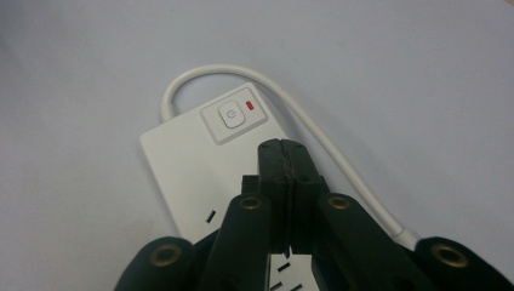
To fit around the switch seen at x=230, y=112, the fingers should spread 13 mm.
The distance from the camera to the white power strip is 166 mm.
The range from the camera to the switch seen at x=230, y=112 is 172 mm.
